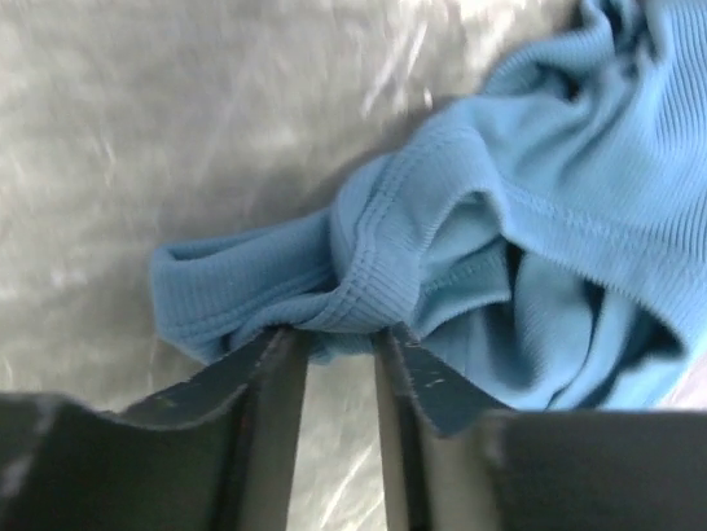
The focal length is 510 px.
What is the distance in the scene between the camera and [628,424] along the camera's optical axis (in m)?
0.03

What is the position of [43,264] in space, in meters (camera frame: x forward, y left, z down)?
(0.110, 0.067, 0.000)

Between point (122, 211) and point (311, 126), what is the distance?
0.05 m

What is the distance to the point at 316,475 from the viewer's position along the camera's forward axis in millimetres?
196

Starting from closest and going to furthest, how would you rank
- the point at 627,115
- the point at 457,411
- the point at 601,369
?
the point at 457,411, the point at 627,115, the point at 601,369

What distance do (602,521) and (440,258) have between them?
126 mm

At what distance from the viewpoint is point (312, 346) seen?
0.500ft

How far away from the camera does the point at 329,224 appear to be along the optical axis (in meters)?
0.14

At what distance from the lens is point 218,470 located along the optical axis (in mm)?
63

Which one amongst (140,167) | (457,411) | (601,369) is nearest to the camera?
(457,411)

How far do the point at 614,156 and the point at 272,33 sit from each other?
4.28 inches

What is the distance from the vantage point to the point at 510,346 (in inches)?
6.77

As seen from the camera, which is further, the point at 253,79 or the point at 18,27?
the point at 253,79

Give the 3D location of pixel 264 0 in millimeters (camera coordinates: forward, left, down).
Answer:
(111, 20, -59)

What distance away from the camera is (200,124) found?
115 mm

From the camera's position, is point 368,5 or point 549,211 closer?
point 368,5

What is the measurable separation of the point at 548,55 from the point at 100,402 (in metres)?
0.16

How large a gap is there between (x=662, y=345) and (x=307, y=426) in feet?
0.42

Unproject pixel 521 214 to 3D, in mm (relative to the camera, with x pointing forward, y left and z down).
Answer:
(157, -52, -16)

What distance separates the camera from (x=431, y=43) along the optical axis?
139mm

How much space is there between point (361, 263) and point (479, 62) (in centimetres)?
7.3

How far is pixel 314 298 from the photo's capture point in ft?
0.44

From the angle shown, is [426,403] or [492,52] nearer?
[426,403]
